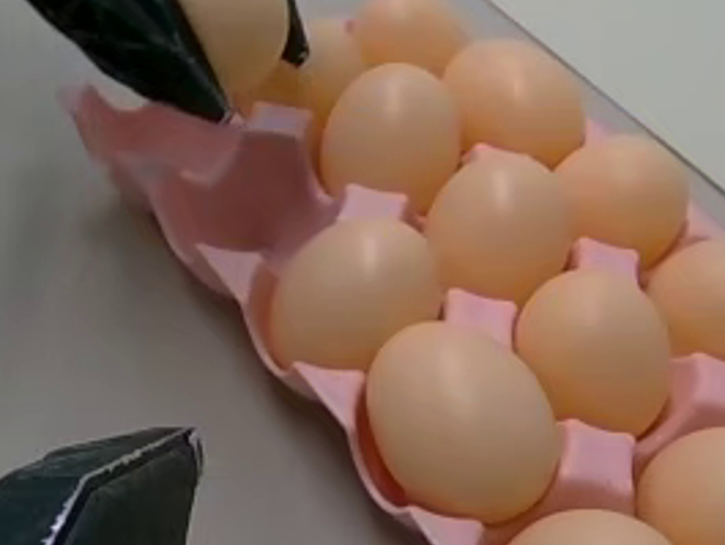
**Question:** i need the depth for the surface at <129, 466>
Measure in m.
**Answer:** About 0.084 metres

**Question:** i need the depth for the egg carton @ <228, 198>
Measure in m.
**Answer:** About 0.307 metres

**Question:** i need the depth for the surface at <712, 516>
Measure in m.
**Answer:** About 0.228 metres

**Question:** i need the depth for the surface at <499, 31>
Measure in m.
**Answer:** About 0.437 metres

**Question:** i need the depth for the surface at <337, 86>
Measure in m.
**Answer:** About 0.326 metres

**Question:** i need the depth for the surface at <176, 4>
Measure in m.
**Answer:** About 0.252 metres

